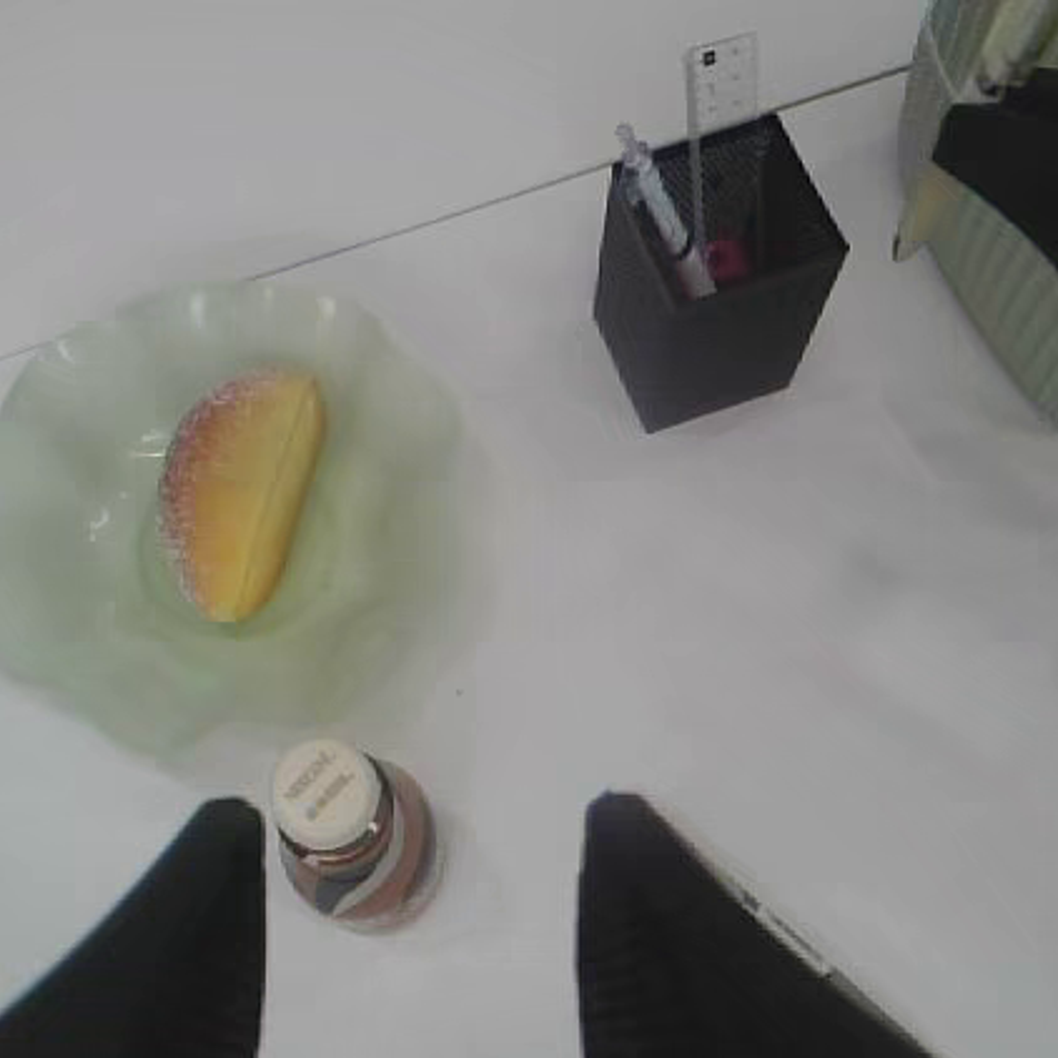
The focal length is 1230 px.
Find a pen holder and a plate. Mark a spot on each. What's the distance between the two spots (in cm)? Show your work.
Pen holder: at (693, 357), depth ≈ 51.7 cm
Plate: at (86, 620), depth ≈ 54.2 cm
Offset in the image plane ≈ 28.3 cm
Depth offset = 54.2 - 51.7 = 2.5 cm
Straight-line distance = sqrt(offset in the image plane^2 + depth offset^2) = sqrt(28.3^2 + 2.5^2) = 28.4 cm
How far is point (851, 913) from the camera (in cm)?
49.0
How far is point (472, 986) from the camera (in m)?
0.49
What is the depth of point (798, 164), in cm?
49.8
